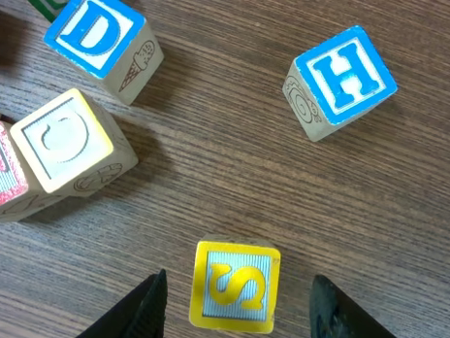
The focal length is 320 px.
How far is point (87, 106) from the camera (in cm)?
11.5
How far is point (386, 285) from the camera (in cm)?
13.9
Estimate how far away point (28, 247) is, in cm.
13.9
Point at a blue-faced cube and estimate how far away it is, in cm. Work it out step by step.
Position in the image: (339, 82)
Edges: (293, 107), (380, 57)
Span in pixels = √((380 − 293)² + (107 − 57)²) = 100 px
Actual span ≈ 3.8 cm
Depth = focal length × actual span / span in pixels = 320 × 3.8 / 100 = 12.2 cm
